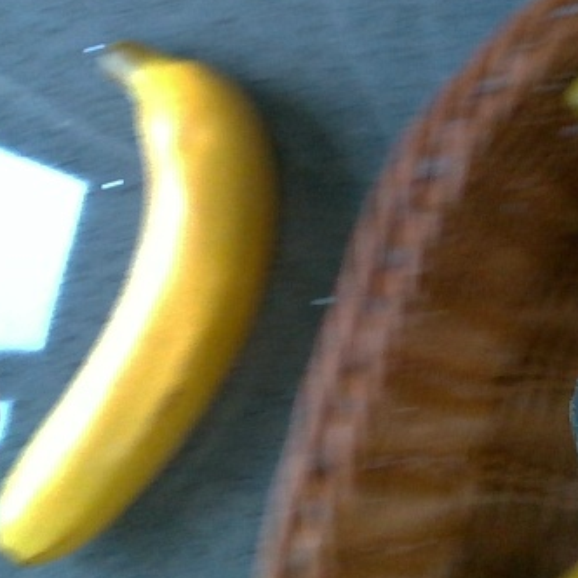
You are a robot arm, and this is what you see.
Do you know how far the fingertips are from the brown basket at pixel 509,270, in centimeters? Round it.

roughly 11 cm

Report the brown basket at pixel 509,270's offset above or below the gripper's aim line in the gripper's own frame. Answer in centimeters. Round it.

down: 3 cm

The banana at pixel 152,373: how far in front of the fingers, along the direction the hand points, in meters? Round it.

roughly 0.09 m

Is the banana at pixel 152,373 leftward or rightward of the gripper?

left

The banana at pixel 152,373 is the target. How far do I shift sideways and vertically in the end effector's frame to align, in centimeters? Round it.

left: 3 cm; down: 7 cm

